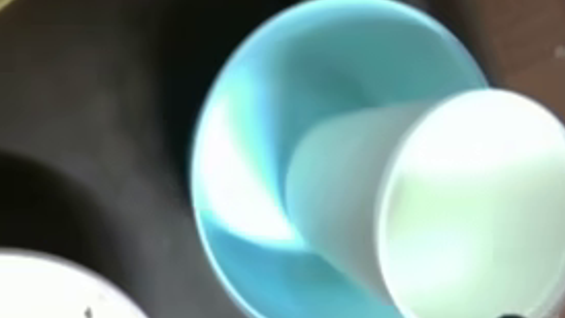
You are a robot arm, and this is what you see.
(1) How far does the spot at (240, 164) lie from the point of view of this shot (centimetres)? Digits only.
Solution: 25.1
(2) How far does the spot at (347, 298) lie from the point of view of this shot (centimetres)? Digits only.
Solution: 26.6
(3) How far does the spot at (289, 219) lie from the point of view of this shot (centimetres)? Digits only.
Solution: 25.8
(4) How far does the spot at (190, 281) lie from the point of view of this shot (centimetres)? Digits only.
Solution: 25.3
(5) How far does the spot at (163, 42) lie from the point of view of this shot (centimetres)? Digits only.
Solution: 24.2
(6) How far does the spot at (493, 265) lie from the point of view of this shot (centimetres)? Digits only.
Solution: 22.0
